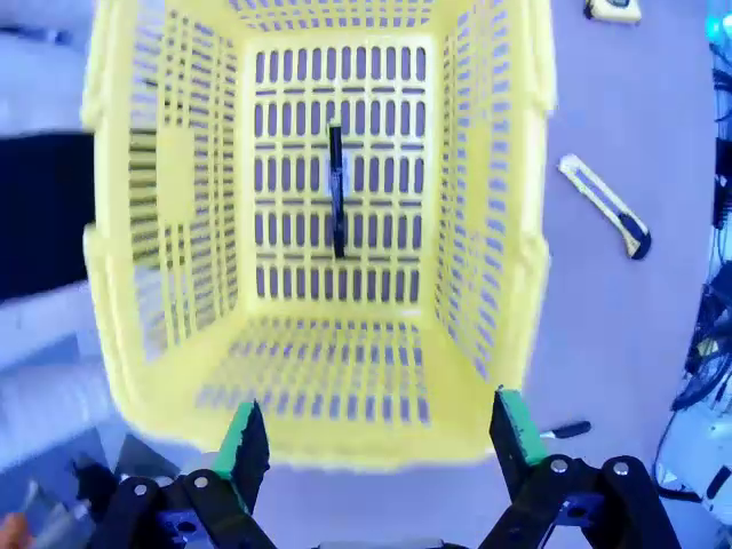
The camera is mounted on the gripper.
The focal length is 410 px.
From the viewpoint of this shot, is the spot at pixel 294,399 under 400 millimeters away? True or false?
True.

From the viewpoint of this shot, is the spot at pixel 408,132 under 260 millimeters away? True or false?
False.

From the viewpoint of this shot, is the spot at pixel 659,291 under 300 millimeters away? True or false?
False.

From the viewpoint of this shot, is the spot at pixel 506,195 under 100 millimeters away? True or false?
False.

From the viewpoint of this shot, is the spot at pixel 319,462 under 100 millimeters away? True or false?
False.

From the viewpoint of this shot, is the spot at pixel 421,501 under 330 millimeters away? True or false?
False.

